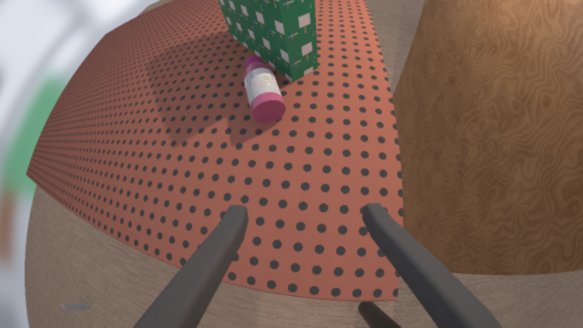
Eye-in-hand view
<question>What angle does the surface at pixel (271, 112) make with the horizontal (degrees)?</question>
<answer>90</answer>
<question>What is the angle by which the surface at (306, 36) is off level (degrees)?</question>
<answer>90</answer>
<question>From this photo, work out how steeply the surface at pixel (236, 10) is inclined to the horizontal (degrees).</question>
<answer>90</answer>
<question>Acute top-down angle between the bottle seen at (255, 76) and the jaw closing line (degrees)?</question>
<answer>74</answer>
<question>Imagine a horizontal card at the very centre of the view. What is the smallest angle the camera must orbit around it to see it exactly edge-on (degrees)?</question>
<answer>66</answer>
